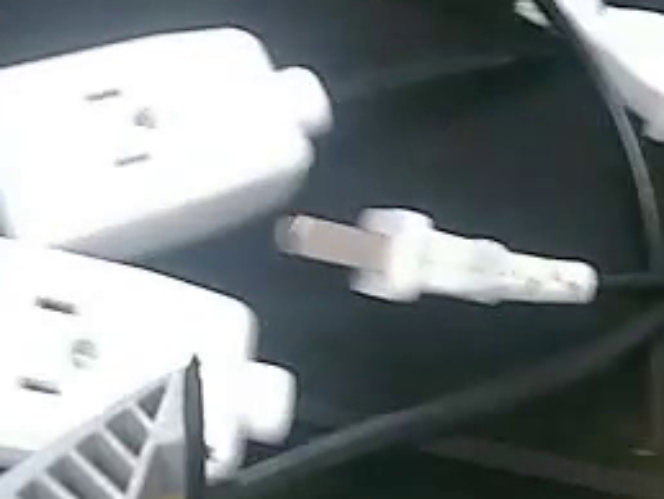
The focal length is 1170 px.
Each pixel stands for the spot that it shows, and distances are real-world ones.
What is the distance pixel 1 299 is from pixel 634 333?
0.105 metres

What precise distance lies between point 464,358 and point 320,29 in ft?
0.223

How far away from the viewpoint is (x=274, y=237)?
0.203m

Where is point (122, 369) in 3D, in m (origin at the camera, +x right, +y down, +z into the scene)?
(-0.030, 0.017, 0.169)

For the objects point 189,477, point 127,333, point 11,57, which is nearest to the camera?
point 189,477

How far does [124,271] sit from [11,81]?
0.036 meters

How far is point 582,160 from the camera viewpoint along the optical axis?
223 mm

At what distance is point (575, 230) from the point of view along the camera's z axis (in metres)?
0.217

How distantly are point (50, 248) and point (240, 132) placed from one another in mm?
36

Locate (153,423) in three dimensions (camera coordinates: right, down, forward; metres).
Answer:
(-0.018, 0.017, 0.117)

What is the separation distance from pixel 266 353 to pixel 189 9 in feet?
0.222

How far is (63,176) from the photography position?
0.178 metres

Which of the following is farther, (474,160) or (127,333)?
(474,160)

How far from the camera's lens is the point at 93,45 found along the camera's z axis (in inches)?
8.25

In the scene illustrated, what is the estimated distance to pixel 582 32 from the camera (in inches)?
8.72

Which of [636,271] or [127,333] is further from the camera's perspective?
[636,271]

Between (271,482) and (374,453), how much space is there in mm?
17

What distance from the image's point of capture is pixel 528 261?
0.195 meters

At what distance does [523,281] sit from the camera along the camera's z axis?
195 millimetres

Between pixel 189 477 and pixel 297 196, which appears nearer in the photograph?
pixel 189 477

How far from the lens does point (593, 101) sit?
0.228 metres

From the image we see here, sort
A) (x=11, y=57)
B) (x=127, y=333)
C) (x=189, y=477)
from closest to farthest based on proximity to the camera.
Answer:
(x=189, y=477), (x=127, y=333), (x=11, y=57)

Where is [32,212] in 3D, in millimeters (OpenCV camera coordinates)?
(-45, -6, 175)
